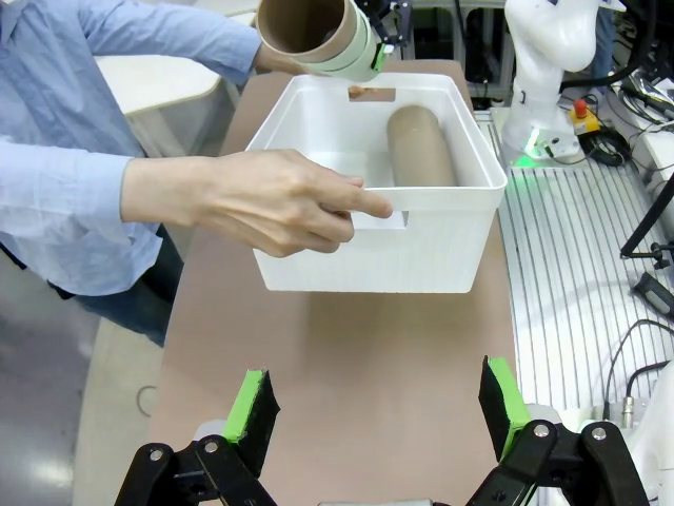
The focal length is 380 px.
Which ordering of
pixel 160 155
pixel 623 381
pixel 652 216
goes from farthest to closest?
pixel 160 155 → pixel 623 381 → pixel 652 216

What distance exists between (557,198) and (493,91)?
1173 millimetres

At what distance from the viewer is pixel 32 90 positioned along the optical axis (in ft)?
1.266

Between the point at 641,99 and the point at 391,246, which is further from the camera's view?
the point at 641,99

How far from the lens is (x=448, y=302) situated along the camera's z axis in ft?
1.975

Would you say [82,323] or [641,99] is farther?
[82,323]

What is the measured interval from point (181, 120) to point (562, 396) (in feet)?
7.600

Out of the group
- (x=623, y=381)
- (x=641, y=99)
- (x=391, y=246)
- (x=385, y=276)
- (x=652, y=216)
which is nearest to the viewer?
(x=391, y=246)

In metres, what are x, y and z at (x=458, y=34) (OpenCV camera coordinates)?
(0.600, -1.122, 1.610)

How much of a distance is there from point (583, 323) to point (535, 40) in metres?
0.587

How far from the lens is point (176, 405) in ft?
1.910

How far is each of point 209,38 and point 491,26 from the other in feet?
5.928

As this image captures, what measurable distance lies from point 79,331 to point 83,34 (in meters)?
1.847

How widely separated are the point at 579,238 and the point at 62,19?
108.9 cm

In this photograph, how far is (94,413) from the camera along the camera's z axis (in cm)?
152.8

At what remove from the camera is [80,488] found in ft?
4.375

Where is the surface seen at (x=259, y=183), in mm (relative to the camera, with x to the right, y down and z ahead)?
(-55, -53, 260)

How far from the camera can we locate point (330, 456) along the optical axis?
1.674 feet

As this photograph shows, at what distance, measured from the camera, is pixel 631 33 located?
190.2 centimetres

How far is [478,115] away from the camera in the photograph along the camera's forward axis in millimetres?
1009

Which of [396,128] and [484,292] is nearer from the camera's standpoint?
[396,128]

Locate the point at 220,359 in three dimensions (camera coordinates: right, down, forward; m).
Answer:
(-0.198, 0.169, 0.613)

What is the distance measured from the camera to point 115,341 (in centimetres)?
171.3
